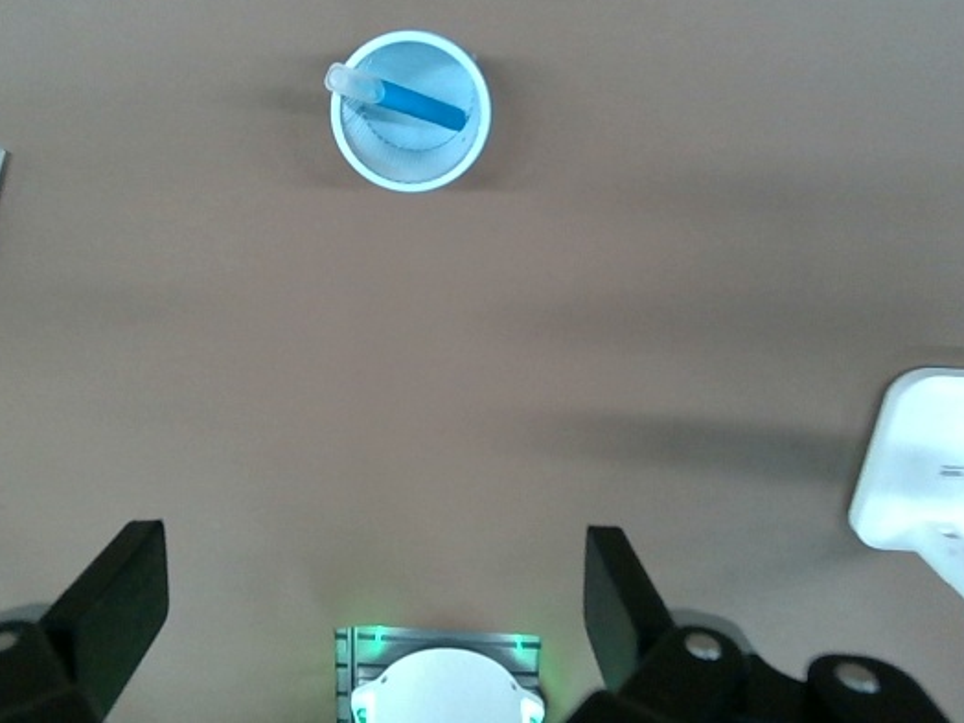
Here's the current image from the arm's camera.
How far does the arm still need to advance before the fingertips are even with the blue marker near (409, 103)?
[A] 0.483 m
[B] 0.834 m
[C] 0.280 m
C

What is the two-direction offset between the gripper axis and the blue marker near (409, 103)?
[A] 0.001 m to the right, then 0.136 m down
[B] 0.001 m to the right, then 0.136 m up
B

